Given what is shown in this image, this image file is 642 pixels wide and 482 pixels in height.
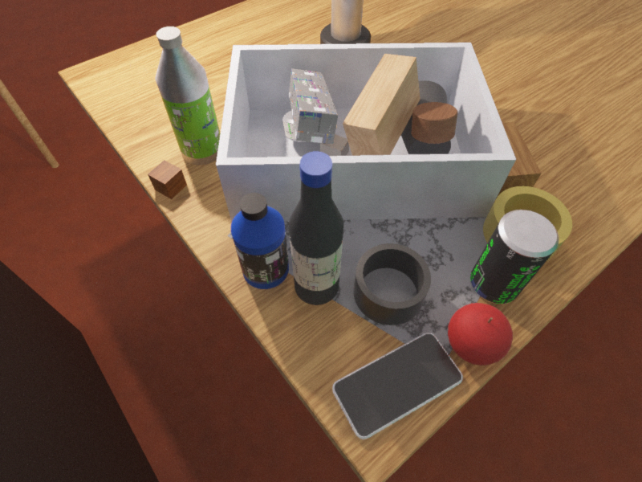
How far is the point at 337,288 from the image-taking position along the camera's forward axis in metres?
0.57

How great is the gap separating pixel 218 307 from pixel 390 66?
107.1 centimetres

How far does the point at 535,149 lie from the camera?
2.429ft

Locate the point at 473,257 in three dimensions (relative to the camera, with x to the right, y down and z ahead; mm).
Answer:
(215, 23, 618)

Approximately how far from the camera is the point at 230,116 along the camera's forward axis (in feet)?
1.98

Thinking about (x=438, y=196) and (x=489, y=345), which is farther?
(x=438, y=196)

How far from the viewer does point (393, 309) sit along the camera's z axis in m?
0.52

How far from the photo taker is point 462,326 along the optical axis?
499 mm

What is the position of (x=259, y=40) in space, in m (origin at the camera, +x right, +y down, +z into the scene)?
(-0.128, -0.418, 0.917)

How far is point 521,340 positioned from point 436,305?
11.0 centimetres

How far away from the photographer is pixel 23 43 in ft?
7.64

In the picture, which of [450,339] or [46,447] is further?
[46,447]

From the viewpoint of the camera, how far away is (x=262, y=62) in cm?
71.1

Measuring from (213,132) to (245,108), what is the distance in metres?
0.08

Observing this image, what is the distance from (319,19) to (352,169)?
56.1 cm

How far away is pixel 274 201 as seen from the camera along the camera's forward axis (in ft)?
2.01

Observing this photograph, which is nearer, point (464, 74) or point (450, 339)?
point (450, 339)
